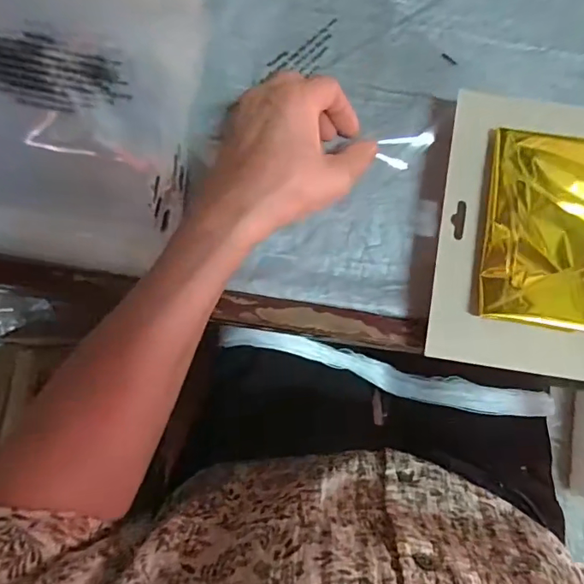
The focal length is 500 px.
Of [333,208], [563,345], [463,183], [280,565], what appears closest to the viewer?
[280,565]

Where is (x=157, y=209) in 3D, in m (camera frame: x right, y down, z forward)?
(-0.094, -0.059, 0.377)

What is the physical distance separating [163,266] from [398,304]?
0.534 ft

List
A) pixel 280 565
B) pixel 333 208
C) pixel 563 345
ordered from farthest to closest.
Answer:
pixel 333 208 → pixel 563 345 → pixel 280 565

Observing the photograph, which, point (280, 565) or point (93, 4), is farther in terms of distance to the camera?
point (93, 4)

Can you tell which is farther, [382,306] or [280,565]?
[382,306]

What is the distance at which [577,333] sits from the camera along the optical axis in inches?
11.96

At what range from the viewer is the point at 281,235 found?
14.92 inches

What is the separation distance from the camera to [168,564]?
0.254 metres

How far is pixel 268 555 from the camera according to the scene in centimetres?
24.2

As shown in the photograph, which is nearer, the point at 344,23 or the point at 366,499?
the point at 366,499

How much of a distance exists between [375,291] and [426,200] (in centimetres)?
8.2

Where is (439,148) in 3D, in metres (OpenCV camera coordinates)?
(0.117, -0.111, 0.382)

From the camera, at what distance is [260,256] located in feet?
1.228

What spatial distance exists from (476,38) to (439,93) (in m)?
0.058

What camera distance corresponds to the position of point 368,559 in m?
0.244

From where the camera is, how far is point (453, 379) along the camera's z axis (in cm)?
52.1

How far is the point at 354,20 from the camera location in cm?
40.6

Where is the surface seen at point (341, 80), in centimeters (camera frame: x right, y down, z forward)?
(4.2, -16.6, 40.0)

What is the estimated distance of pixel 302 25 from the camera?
0.406 metres

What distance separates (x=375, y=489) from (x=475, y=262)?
0.553 ft

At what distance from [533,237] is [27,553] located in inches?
13.38

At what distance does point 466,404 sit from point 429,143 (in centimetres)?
27.7
